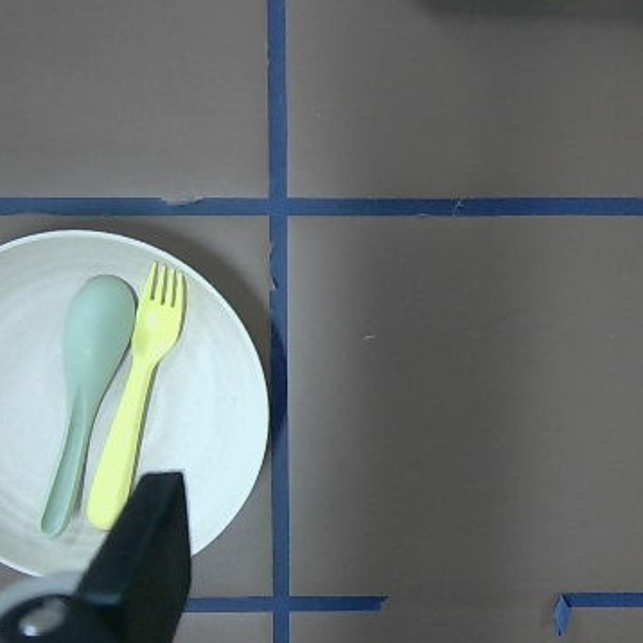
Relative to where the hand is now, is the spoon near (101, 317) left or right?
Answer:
For the spoon near (101, 317), it's left.
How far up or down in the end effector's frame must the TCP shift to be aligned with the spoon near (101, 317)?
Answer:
You'd move 38 millimetres down.
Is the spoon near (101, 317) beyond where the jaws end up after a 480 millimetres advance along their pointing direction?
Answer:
no
